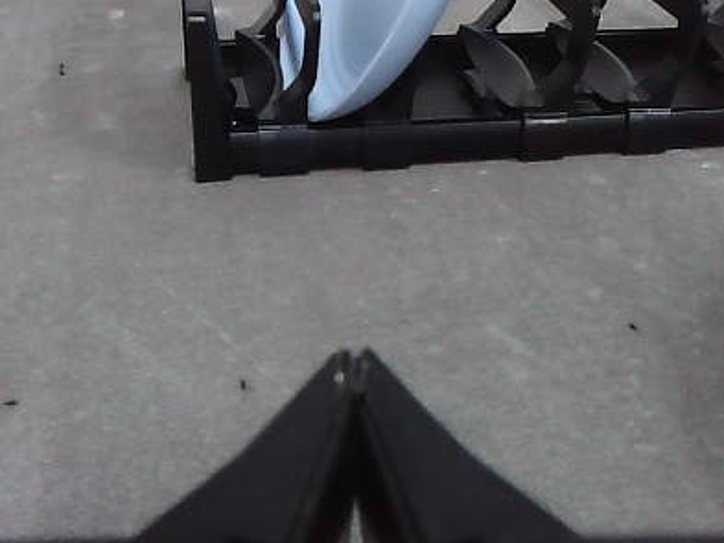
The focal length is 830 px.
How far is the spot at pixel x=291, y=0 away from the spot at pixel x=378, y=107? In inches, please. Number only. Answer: 3.0
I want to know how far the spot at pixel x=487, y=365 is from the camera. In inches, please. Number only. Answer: 11.8
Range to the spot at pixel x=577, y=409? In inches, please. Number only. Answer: 11.3
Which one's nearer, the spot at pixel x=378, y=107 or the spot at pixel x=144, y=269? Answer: spot at pixel x=144, y=269
